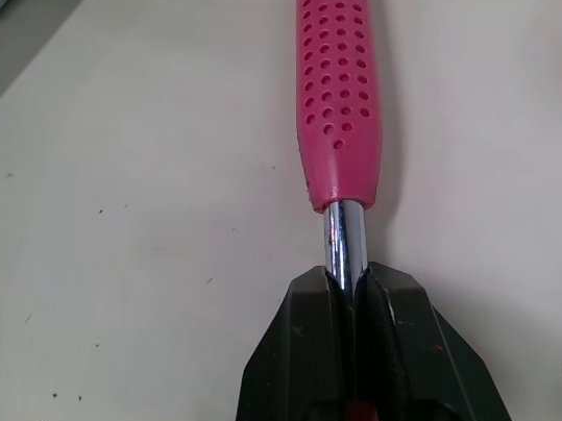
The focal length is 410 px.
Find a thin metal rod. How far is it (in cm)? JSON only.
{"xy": [344, 216], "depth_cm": 9.5}
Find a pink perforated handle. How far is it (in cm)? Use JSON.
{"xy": [340, 135], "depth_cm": 9.9}
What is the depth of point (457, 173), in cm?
10.7
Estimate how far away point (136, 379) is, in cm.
9.8
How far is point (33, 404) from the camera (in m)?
0.097
